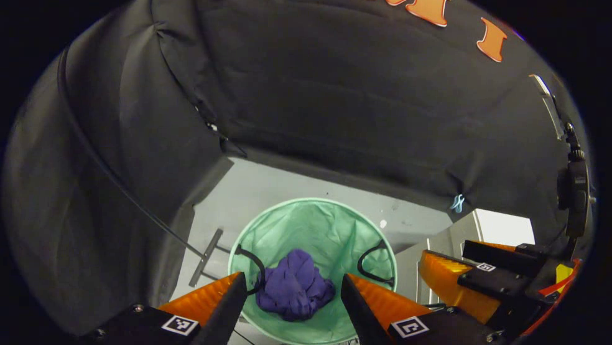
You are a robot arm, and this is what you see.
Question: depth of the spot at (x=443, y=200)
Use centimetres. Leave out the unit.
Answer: 105

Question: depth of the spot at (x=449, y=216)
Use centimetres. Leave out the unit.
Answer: 110

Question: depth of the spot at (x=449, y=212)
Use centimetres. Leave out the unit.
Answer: 111

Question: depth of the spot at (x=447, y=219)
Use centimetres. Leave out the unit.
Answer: 109

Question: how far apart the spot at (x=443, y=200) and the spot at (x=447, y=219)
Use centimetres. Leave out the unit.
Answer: 19

